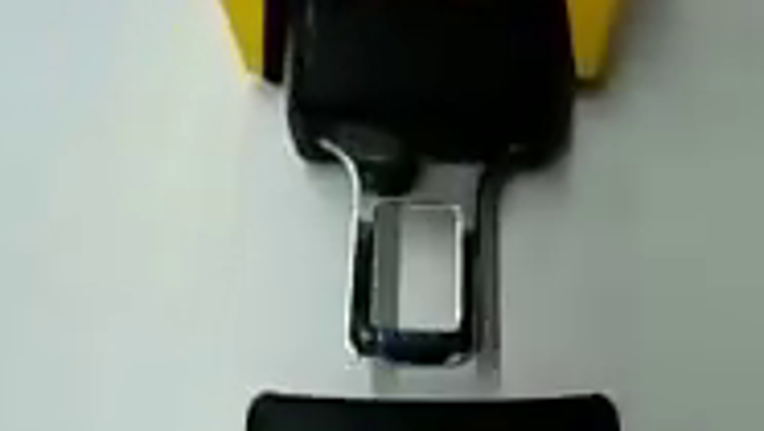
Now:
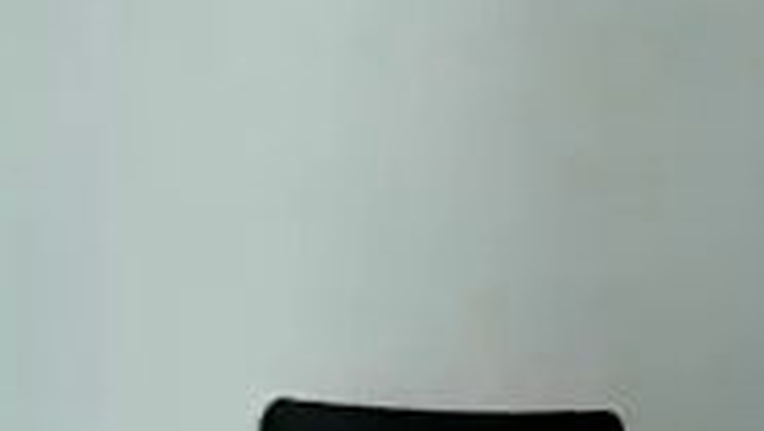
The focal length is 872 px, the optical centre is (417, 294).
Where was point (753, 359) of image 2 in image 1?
[734, 327]
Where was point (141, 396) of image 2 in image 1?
[130, 397]
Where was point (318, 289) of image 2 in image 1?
[299, 283]
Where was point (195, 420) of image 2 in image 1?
[184, 418]
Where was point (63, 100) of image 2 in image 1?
[42, 115]
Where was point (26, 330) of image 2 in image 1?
[15, 340]
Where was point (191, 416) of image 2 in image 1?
[180, 414]
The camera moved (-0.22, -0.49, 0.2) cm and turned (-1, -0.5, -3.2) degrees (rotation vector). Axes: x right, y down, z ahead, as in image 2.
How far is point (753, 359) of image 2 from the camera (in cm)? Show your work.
In image 1: (734, 327)
Lens distortion: too large to triangulate
Depth ≈ 14.7 cm
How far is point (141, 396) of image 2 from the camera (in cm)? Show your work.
In image 1: (130, 397)
Lens distortion: too large to triangulate
Depth ≈ 14.6 cm
